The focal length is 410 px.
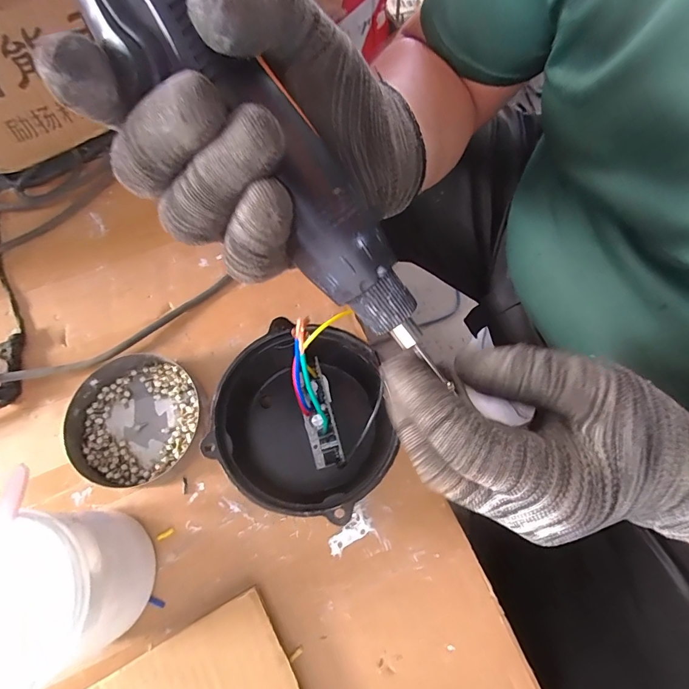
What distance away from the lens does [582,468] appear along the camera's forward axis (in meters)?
0.16

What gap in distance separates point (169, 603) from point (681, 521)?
13.17 inches

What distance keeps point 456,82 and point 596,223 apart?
16.1 cm

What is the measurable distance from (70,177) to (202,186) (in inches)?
15.74

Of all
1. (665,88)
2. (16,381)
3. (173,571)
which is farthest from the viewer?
(16,381)

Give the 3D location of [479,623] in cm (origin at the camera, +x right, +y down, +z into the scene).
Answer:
(9.8, 20.2, 29.9)

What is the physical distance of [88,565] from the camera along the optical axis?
0.790ft

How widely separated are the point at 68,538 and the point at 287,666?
0.569 ft

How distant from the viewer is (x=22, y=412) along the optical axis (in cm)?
35.8

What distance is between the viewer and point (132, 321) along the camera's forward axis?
38.9 cm

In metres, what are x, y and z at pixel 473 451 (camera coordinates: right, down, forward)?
(0.051, 0.042, 0.163)

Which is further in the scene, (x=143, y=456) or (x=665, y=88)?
(x=143, y=456)

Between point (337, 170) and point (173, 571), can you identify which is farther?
point (173, 571)

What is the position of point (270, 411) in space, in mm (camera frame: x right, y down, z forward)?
(-61, 55, 338)

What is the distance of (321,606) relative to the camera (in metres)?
0.31

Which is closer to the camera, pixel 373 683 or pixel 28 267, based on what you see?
pixel 373 683

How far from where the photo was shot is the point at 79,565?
0.780 ft

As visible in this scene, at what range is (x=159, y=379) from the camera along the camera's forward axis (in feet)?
1.18

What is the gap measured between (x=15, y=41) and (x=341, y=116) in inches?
14.62

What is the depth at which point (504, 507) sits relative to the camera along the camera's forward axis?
6.89 inches

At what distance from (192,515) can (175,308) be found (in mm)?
183

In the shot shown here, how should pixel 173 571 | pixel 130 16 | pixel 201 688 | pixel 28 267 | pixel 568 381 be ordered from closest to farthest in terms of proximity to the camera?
1. pixel 130 16
2. pixel 568 381
3. pixel 201 688
4. pixel 173 571
5. pixel 28 267

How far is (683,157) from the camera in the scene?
8.38 inches
